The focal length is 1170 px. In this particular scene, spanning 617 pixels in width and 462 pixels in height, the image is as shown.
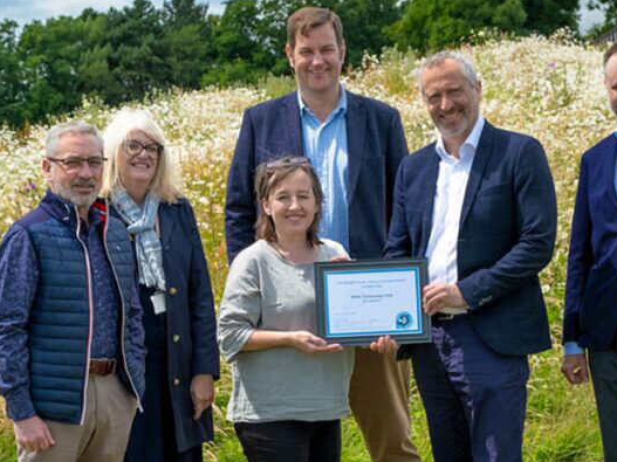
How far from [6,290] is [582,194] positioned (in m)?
2.37

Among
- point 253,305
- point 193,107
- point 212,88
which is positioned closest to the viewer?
point 253,305

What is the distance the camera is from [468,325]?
468 centimetres

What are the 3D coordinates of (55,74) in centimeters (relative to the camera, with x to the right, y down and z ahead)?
(-1202, -747, 5525)

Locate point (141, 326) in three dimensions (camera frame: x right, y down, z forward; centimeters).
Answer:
(-68, 39, 469)

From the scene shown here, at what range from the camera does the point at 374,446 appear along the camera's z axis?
549 centimetres

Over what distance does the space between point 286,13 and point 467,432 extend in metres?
54.3

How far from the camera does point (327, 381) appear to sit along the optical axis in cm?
461

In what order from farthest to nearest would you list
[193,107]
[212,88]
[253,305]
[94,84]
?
[94,84] → [212,88] → [193,107] → [253,305]

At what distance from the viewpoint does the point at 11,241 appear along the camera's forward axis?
4379 millimetres

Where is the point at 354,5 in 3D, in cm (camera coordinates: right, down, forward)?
(226, -1137, 5987)

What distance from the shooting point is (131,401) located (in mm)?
4636

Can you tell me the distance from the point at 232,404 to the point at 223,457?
3.11m

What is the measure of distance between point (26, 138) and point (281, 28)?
41.3 metres

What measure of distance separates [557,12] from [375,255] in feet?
153

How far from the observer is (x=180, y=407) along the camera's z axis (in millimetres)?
4971

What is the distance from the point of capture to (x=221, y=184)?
34.1 ft

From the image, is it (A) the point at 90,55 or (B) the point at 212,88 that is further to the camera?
(A) the point at 90,55

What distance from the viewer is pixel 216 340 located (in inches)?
203

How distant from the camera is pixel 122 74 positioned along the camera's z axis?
178 ft

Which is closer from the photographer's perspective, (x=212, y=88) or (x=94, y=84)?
(x=212, y=88)

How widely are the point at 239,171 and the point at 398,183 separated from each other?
0.80 m

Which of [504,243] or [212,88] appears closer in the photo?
[504,243]
